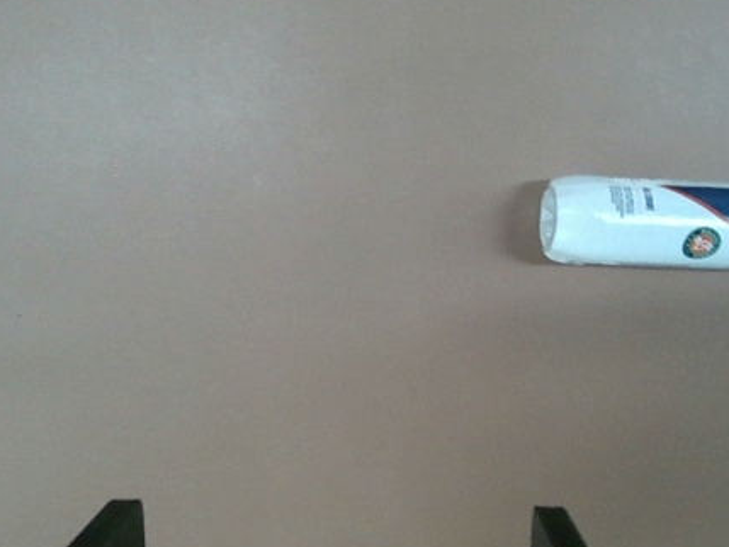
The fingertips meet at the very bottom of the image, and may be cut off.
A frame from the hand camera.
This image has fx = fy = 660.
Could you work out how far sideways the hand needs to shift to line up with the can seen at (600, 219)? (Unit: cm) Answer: Right: 18.8 cm
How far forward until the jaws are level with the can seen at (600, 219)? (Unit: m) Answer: Around 0.378 m
